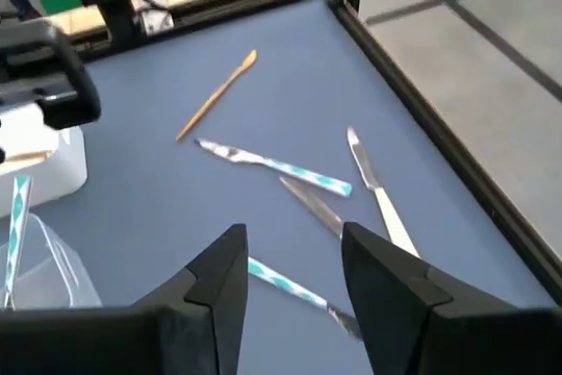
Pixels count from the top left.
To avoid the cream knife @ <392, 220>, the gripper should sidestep left.
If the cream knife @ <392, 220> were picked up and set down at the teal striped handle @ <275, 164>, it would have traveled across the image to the left.
